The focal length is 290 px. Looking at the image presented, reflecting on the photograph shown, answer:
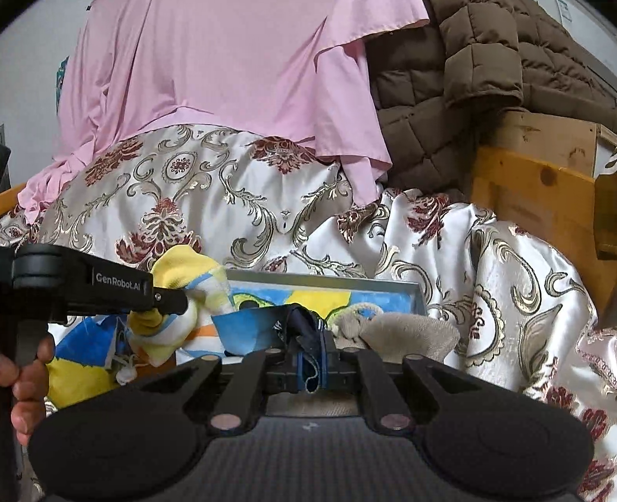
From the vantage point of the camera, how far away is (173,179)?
43.7 centimetres

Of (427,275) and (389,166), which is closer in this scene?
(427,275)

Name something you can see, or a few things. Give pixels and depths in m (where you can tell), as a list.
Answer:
- tray (386,283): 0.304 m
- pink sheet (230,67): 0.707 m
- dark navy cloth (304,324)
- brown quilted jacket (464,75): 0.312 m
- blue towel (249,332)

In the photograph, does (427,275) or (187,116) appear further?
(187,116)

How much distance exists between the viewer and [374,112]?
1.610 feet

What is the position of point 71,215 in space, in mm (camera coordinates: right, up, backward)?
(-422, 70, -385)

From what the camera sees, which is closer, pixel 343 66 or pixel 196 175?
pixel 196 175

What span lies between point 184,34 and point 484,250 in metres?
0.966

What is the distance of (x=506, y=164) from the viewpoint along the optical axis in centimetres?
34.2

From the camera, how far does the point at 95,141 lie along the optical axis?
2.279 ft

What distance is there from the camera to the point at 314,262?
364 millimetres

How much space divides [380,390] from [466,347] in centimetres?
18.2

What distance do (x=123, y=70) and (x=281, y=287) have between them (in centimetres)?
93.6

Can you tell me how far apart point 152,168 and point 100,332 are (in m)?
0.310

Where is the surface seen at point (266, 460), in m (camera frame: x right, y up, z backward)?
(-0.008, -0.038, -0.042)

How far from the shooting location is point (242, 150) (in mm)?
462

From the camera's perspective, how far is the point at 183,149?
483 mm

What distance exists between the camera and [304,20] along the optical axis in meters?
0.664
